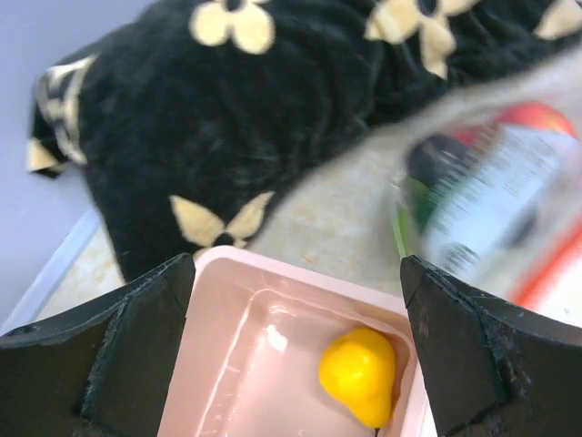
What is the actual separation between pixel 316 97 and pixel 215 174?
0.14 metres

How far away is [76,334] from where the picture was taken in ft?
0.24

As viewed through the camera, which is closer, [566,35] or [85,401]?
[85,401]

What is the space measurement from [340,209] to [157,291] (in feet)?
1.19

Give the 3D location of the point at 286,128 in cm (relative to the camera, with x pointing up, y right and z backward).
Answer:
(9.8, -1.0, -38.6)

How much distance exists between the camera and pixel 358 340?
1.111ft

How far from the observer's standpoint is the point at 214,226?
16.10 inches

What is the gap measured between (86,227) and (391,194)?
49.2cm

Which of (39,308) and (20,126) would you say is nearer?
(20,126)

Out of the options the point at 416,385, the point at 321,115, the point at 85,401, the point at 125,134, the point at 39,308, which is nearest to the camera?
the point at 85,401

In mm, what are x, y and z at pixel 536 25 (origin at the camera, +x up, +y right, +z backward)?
(220, 274, -400)

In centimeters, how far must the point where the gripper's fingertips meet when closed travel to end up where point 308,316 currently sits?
28.6

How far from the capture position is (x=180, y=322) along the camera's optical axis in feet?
0.44

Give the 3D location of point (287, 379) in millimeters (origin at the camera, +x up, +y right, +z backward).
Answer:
(-180, -9, -398)

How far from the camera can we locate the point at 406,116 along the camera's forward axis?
42.5 centimetres

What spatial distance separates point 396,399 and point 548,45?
0.44 meters

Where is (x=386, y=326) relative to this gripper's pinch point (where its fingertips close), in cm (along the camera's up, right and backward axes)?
(-8.5, 8.8, -19.5)

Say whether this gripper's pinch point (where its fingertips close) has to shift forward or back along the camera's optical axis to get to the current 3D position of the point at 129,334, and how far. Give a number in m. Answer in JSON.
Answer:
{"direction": "back", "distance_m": 0.055}

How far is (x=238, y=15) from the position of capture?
1.148 feet

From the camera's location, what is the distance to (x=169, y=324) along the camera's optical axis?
123 mm

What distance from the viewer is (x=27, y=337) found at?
68 mm

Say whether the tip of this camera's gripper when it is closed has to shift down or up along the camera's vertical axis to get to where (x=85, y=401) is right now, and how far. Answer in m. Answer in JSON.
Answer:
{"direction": "down", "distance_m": 0.020}

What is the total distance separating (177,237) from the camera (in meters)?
0.39

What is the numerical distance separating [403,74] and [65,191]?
0.52 metres

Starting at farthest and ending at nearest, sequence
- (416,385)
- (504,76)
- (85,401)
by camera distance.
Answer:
(504,76) > (416,385) > (85,401)

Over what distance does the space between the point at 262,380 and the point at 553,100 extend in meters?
0.48

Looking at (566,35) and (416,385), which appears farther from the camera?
(566,35)
